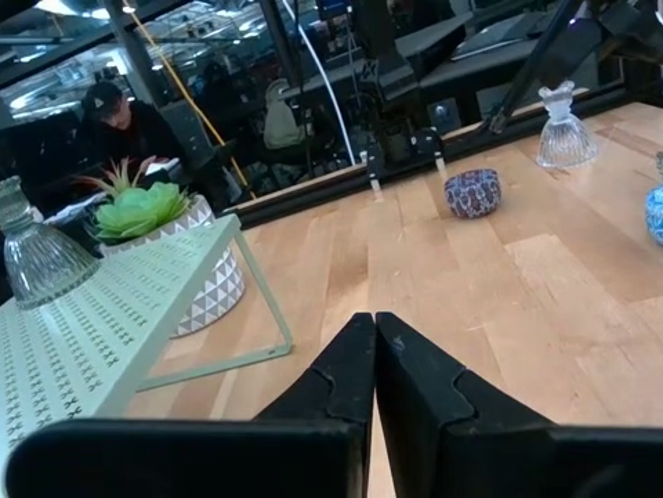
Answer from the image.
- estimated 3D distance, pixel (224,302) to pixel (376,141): 42 centimeters.
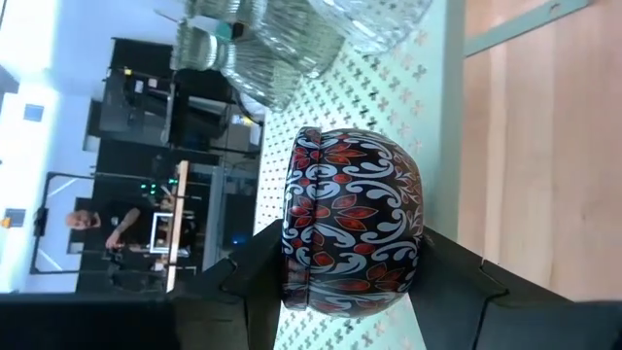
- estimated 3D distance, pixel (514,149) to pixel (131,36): 388 centimeters.
